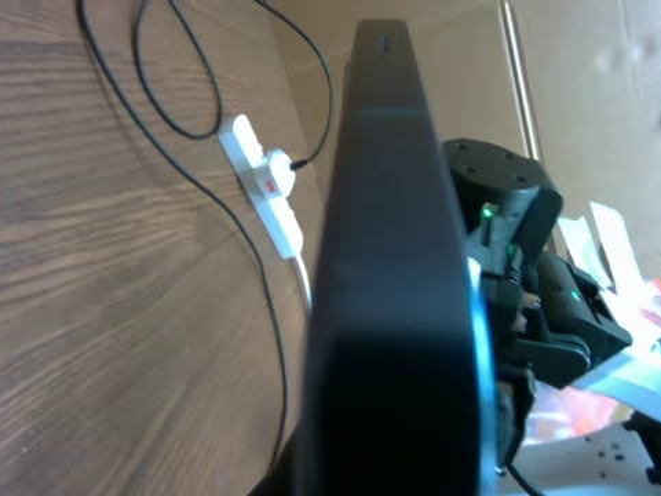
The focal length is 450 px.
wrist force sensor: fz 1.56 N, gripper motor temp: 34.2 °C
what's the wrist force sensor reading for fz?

the wrist force sensor reads 1.56 N for fz.

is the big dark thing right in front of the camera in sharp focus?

no, it's pretty blurry

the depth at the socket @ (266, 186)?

About 569 mm.

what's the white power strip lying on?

the power strip is lying on a brown wood-grain surface.

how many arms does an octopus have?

eight arms

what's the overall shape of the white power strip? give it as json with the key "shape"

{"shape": "long rectangle"}

